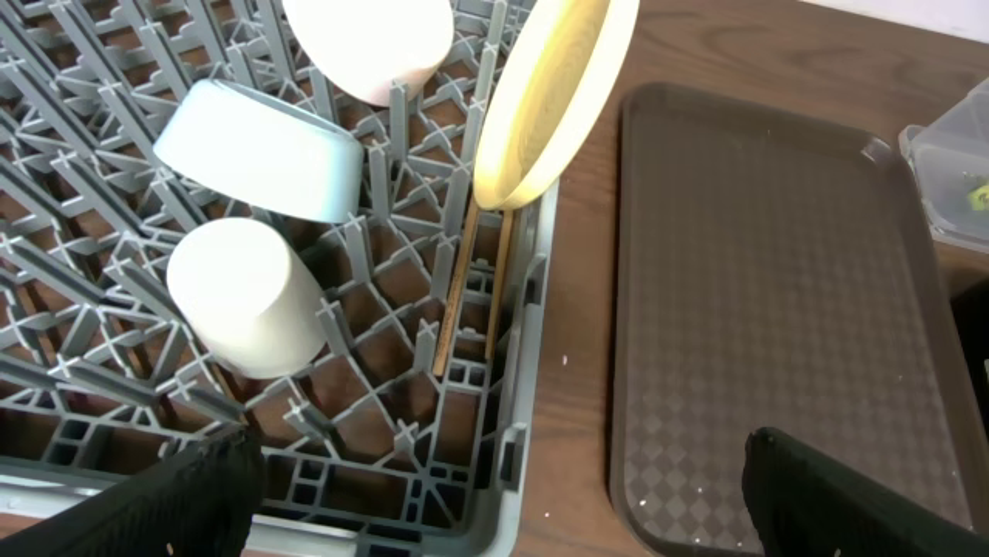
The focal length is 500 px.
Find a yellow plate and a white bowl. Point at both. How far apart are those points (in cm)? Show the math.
Yellow plate: pixel (572, 47), depth ≈ 33.5 cm
White bowl: pixel (376, 44), depth ≈ 31.0 cm
Difference across the image ≈ 12.6 cm
Depth difference = 33.5 − 31.0 = 2.5 cm
Total distance = √(difference across the image² + depth difference²) = √(12.6² + 2.5²) = 12.8 cm
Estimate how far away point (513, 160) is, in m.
0.366
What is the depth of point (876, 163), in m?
0.504
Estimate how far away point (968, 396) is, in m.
0.401
